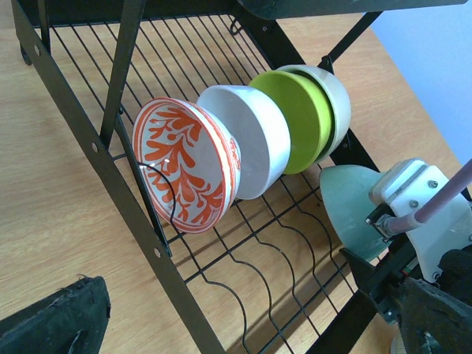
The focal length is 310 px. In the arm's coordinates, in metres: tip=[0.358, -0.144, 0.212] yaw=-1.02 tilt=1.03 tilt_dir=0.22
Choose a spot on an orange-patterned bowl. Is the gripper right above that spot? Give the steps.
Orange-patterned bowl: at (181, 140)
Going straight down, the gripper lands at: (134, 329)
Gap right in the picture ≈ 0.005 m
Gap up in the picture ≈ 0.163 m
Picture right, in the arm's axes = (cos(yaw), sin(yaw)) = (cos(-1.02), sin(-1.02)) = (0.523, -0.852)
Picture up, in the arm's axes = (-sin(yaw), cos(yaw)) = (0.852, 0.523)
Move = gap right * picture right + gap up * picture up = 0.005 * (0.523, -0.852) + 0.163 * (0.852, 0.523) = (0.141, 0.081) m
Goal = tip + move = (0.358, -0.144) + (0.141, 0.081) = (0.499, -0.063) m
Distance to move = sqrt(0.141^2 + 0.081^2) = 0.163 m
Lined up (within 0.02 m)? 0.163 >= 0.02, so no
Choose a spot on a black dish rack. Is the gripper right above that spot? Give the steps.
Black dish rack: at (125, 54)
Going straight down, the gripper lands at: (134, 329)
Gap right in the picture ≈ -0.056 m
Gap up in the picture ≈ 0.120 m
Picture right, in the arm's axes = (cos(yaw), sin(yaw)) = (cos(-1.02), sin(-1.02)) = (0.523, -0.852)
Picture up, in the arm's axes = (-sin(yaw), cos(yaw)) = (0.852, 0.523)
Move = gap right * picture right + gap up * picture up = -0.056 * (0.523, -0.852) + 0.120 * (0.852, 0.523) = (0.073, 0.110) m
Goal = tip + move = (0.358, -0.144) + (0.073, 0.110) = (0.431, -0.034) m
Distance to move = sqrt(0.073^2 + 0.110^2) = 0.132 m
Lined up (within 0.02 m)? 0.132 >= 0.02, so no
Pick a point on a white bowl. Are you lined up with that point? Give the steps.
White bowl: at (251, 116)
Going straight down, the gripper lands at: (134, 329)
Gap right in the picture ≈ 0.045 m
Gap up in the picture ≈ 0.158 m
Picture right, in the arm's axes = (cos(yaw), sin(yaw)) = (cos(-1.02), sin(-1.02)) = (0.523, -0.852)
Picture up, in the arm's axes = (-sin(yaw), cos(yaw)) = (0.852, 0.523)
Move = gap right * picture right + gap up * picture up = 0.045 * (0.523, -0.852) + 0.158 * (0.852, 0.523) = (0.158, 0.044) m
Goal = tip + move = (0.358, -0.144) + (0.158, 0.044) = (0.516, -0.100) m
Distance to move = sqrt(0.158^2 + 0.044^2) = 0.164 m
Lined up (within 0.02 m)? 0.164 >= 0.02, so no
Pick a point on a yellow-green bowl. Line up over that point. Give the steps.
Yellow-green bowl: at (302, 102)
Going straight down, the gripper lands at: (134, 329)
Gap right in the picture ≈ 0.103 m
Gap up in the picture ≈ 0.203 m
Picture right, in the arm's axes = (cos(yaw), sin(yaw)) = (cos(-1.02), sin(-1.02)) = (0.523, -0.852)
Picture up, in the arm's axes = (-sin(yaw), cos(yaw)) = (0.852, 0.523)
Move = gap right * picture right + gap up * picture up = 0.103 * (0.523, -0.852) + 0.203 * (0.852, 0.523) = (0.227, 0.018) m
Goal = tip + move = (0.358, -0.144) + (0.227, 0.018) = (0.585, -0.126) m
Distance to move = sqrt(0.227^2 + 0.018^2) = 0.228 m
Already lined up (within 0.02 m)? 0.228 >= 0.02, so no
